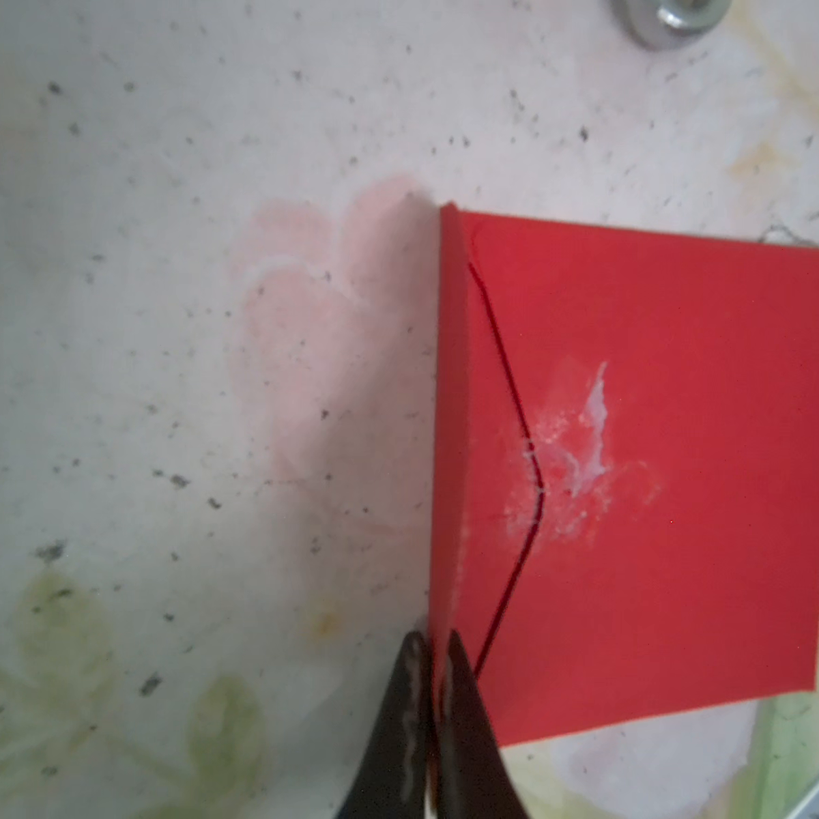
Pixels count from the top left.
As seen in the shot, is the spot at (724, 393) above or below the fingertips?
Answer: above
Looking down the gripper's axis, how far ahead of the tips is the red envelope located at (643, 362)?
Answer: 34 millimetres
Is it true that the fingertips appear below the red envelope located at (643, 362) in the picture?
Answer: yes
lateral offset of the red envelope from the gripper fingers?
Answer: right: 48 millimetres
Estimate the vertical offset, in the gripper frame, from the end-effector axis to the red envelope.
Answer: up: 48 millimetres
